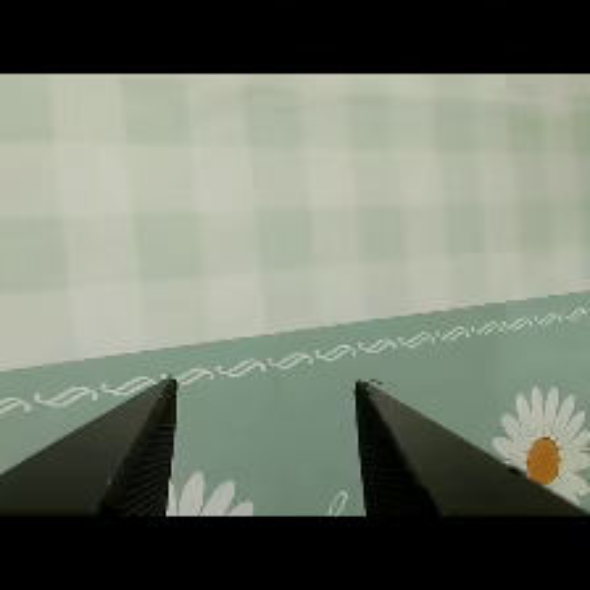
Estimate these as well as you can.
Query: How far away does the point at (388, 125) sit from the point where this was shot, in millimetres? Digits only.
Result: 439
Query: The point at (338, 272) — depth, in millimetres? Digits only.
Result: 417
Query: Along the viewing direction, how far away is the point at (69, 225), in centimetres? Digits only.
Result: 33.7
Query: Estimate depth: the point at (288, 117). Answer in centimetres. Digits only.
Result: 40.1
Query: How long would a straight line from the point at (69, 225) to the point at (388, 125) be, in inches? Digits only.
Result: 9.0
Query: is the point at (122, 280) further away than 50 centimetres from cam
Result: no
